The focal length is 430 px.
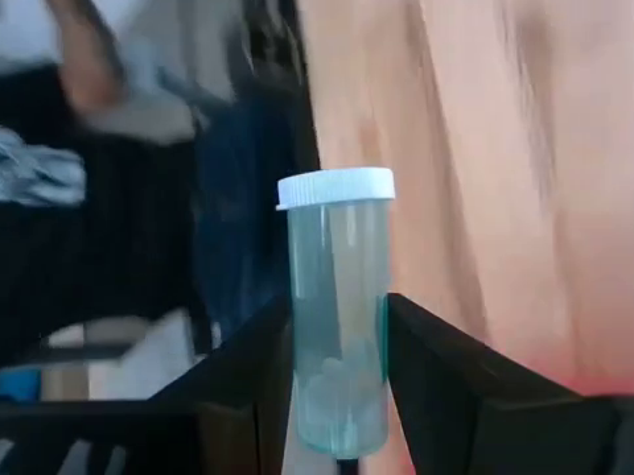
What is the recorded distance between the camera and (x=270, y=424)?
0.069 m

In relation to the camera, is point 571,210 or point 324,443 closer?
point 324,443

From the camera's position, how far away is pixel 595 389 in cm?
17.8

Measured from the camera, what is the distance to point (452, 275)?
0.228 meters

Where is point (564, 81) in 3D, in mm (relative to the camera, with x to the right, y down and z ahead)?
(115, -73, 200)

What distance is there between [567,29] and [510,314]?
0.137 metres

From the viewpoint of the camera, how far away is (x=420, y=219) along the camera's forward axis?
0.807 ft

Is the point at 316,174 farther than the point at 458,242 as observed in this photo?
No

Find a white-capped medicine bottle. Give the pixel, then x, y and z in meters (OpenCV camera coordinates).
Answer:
[334,310], at (0.004, 0.016, 0.093)

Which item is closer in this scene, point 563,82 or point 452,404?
point 452,404

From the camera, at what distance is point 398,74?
0.271 m

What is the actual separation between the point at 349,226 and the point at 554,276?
14.2cm

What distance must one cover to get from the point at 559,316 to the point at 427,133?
120 millimetres

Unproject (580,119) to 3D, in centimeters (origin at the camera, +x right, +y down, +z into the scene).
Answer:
(11.8, -5.3, 19.3)

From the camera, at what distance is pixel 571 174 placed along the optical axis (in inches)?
7.61

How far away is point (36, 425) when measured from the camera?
0.111ft

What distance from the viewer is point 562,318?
189mm
